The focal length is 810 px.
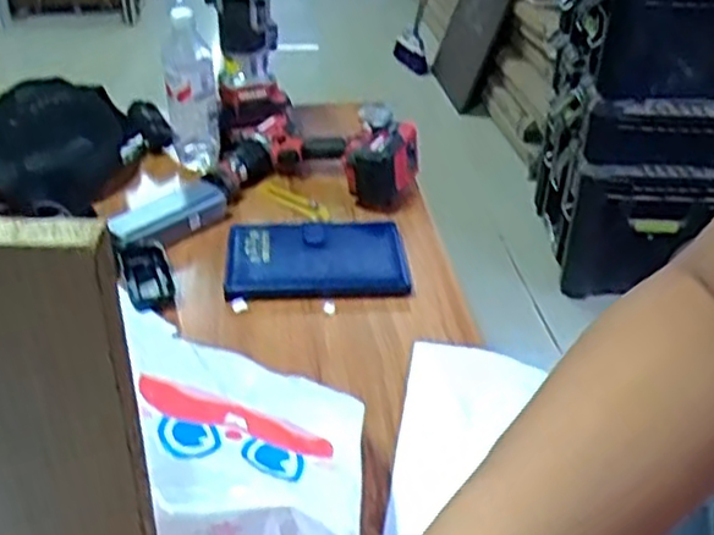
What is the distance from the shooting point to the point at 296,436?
59.7 centimetres

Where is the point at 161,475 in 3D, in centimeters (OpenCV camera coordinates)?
(-12.8, 13.7, 52.4)

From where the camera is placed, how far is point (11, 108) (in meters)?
1.145

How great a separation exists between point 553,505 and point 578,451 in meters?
0.029

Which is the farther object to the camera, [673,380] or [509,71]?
[509,71]

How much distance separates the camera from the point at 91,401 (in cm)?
35.0

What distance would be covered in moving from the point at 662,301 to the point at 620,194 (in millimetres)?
1647

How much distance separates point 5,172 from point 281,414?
59.0cm

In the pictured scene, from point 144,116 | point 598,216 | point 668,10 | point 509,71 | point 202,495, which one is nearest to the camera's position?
point 202,495

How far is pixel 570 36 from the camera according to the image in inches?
83.64

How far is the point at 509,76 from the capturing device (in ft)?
9.273

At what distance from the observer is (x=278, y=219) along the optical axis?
1.038 meters

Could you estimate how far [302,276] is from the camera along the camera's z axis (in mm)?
923

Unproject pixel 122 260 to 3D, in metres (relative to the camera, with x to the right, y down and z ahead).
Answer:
(-0.272, -0.008, 0.927)

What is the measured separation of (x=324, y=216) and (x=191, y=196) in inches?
6.89

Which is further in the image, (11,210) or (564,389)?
(11,210)

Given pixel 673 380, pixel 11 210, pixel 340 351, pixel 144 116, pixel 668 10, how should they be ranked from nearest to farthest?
pixel 673 380
pixel 340 351
pixel 11 210
pixel 144 116
pixel 668 10

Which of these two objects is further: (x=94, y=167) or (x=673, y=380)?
(x=94, y=167)

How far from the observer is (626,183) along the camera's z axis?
6.321ft

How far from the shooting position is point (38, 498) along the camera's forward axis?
0.385 metres

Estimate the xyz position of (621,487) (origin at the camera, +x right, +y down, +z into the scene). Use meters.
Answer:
(0.103, 0.086, 0.322)

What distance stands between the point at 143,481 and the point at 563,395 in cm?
18.8

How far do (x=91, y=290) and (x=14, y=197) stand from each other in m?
0.804
